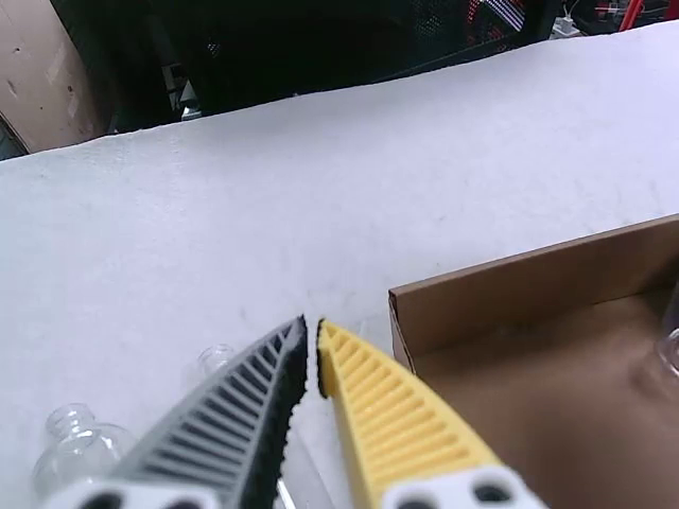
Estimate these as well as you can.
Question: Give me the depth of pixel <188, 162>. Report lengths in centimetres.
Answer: 37.7 cm or so.

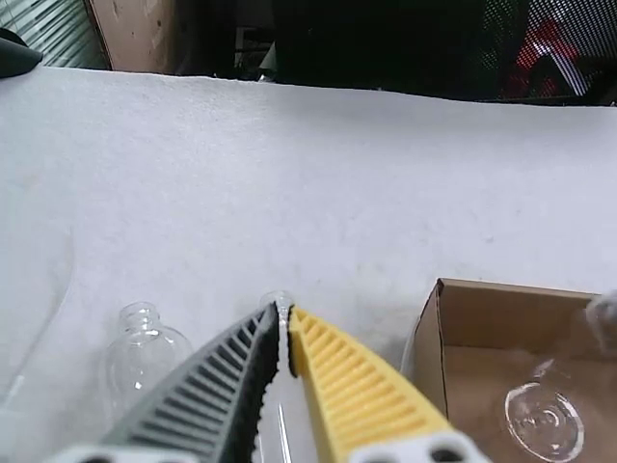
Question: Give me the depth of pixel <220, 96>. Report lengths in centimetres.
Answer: 42.4 cm or so.

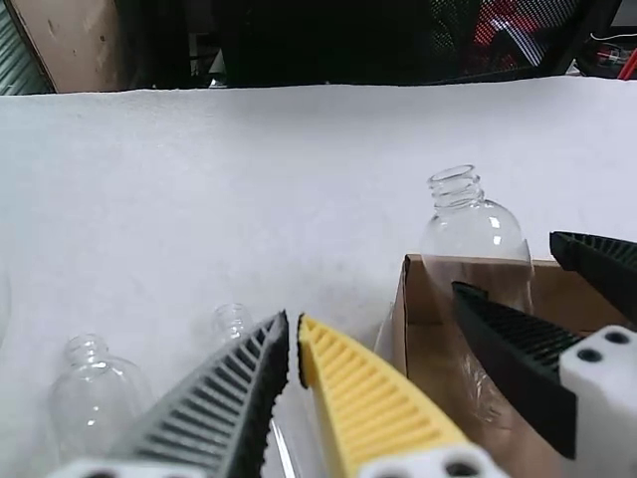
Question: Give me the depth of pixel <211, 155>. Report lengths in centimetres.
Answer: 34.4 cm or so.

